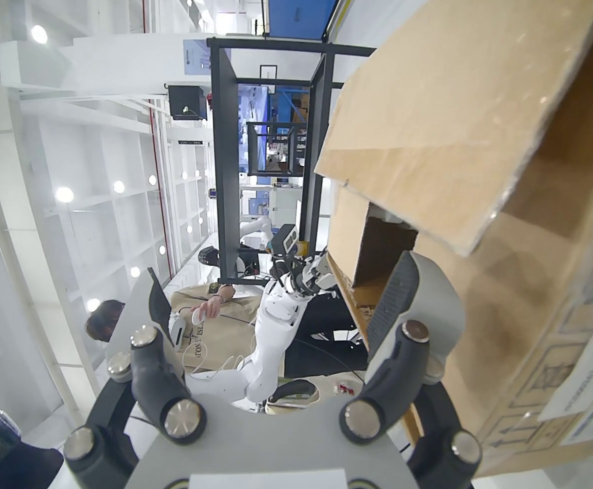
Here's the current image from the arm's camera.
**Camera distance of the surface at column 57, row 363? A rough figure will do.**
2.9 m.

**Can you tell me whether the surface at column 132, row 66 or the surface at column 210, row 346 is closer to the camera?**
The surface at column 210, row 346.

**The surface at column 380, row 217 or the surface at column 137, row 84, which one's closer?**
The surface at column 380, row 217.

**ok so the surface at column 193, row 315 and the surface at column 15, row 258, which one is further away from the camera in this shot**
The surface at column 15, row 258.

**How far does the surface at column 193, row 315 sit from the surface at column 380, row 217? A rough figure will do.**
1.0 m.

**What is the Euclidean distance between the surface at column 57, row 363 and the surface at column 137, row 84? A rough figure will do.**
4.0 m.

